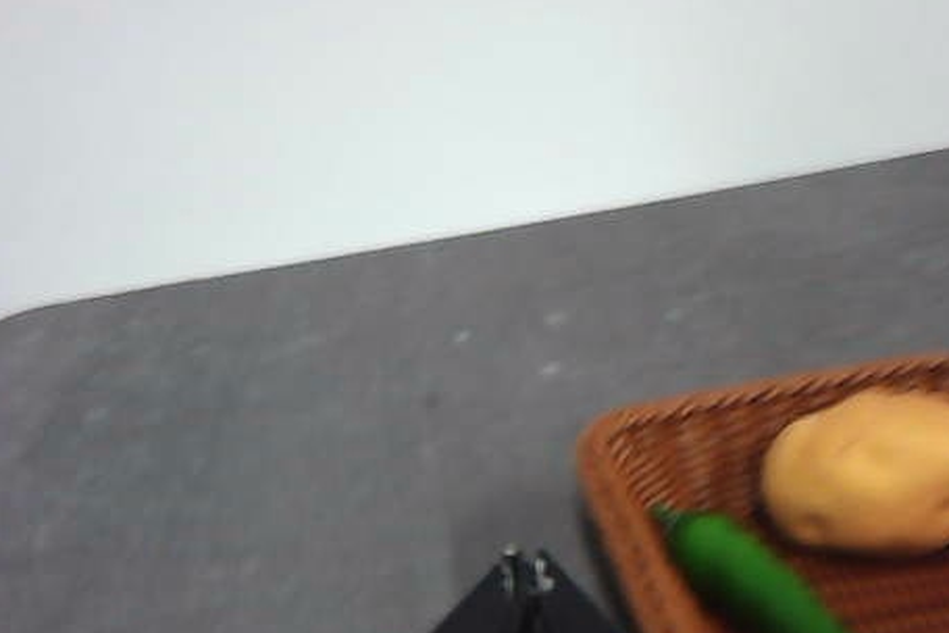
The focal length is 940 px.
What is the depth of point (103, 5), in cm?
69.0
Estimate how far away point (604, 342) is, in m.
0.61
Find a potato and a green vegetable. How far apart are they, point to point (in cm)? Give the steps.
Potato: pixel (887, 473), depth ≈ 35.6 cm
Green vegetable: pixel (739, 577), depth ≈ 34.4 cm
Offset in the image plane ≈ 6.9 cm
Depth offset = 35.6 - 34.4 = 1.2 cm
Total distance = √(offset in the image plane² + depth offset²) = √(6.9² + 1.2²) = 7.0 cm
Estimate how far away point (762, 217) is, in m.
0.77
